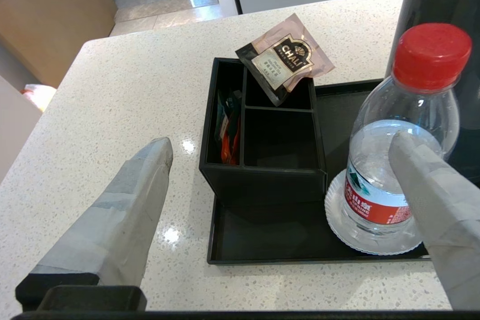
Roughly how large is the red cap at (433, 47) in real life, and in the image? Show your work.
Physical size ≈ 3.3 cm
Edge pixels: (425, 89), (439, 23)
Apparent size = sqrt((439 - 425)^2 + (89 - 23)^2) = 67 px
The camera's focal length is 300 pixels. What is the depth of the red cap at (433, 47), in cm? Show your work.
Depth = focal length * physical size / apparent size = 300 * 3.3 / 67 = 14.8 cm
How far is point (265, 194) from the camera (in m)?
0.318
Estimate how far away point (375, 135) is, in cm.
18.8
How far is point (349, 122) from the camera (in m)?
0.398
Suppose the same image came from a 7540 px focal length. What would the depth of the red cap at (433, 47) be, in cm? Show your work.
Depth = focal length * physical size / apparent size = 7540 * 3.3 / 67 = 371.4 cm
